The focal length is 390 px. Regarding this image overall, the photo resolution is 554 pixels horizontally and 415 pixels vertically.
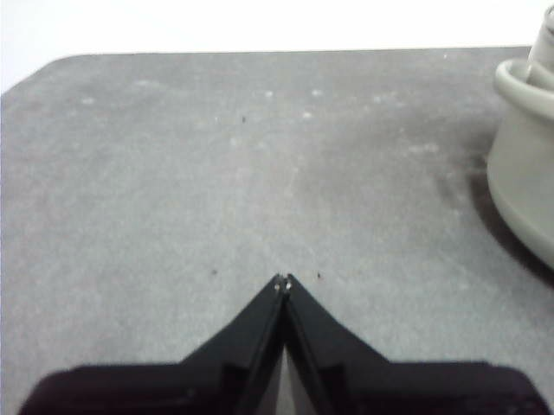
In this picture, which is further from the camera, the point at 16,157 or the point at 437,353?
the point at 16,157

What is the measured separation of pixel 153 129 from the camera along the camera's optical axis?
449 mm

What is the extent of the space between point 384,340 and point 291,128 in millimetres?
280

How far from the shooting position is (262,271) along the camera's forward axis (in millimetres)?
271

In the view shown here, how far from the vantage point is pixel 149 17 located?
659 millimetres

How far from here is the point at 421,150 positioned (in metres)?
0.401

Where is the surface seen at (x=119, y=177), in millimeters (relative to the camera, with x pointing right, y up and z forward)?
(-154, 28, 368)

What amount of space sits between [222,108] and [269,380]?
16.97 inches

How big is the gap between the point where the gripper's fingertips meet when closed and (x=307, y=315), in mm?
34

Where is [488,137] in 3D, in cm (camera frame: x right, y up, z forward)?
(21.8, 7.5, 42.0)

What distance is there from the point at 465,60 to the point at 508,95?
1.529 feet

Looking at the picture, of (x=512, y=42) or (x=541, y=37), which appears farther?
(x=512, y=42)

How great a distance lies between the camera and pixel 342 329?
9.3 cm

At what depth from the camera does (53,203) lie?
338 mm

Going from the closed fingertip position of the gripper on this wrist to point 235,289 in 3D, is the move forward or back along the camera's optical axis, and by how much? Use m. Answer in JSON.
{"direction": "forward", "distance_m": 0.126}

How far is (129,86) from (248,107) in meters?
0.191

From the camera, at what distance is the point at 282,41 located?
26.76 inches

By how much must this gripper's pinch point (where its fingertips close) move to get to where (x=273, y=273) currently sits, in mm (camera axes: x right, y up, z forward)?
(-7, -18, 137)

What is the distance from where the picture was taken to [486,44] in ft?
2.223

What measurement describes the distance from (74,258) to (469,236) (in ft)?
0.954

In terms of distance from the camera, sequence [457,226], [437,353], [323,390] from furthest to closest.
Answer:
[457,226], [437,353], [323,390]

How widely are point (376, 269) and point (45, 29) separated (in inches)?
27.88

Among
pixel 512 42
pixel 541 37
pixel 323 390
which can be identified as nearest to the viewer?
pixel 323 390

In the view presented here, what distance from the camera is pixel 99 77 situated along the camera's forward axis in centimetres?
59.2

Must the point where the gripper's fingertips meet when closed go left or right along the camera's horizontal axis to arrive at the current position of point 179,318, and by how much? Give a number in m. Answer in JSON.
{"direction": "left", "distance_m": 0.064}

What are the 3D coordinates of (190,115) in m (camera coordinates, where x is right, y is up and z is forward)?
(-0.113, 0.113, 0.478)

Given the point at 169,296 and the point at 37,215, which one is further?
the point at 37,215
